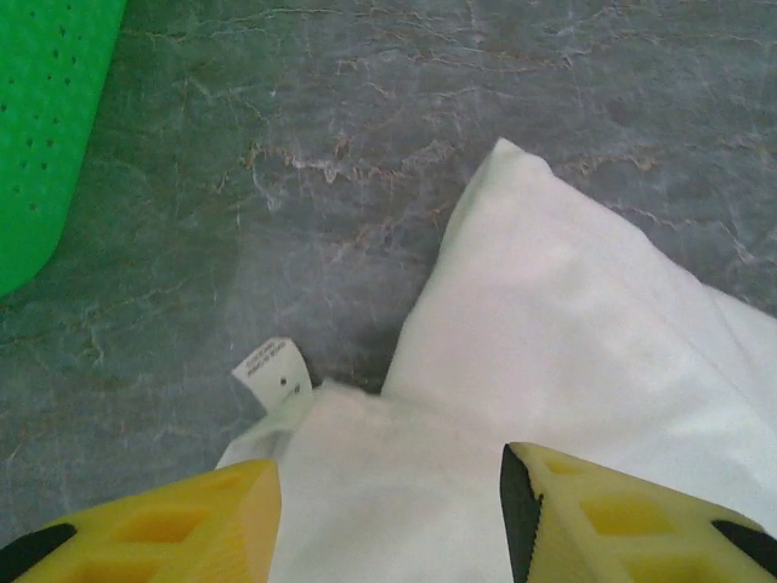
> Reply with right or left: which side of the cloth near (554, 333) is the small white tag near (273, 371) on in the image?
Left.
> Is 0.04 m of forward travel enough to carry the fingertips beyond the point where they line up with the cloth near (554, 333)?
No.
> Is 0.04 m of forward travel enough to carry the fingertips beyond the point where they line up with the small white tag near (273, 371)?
No.
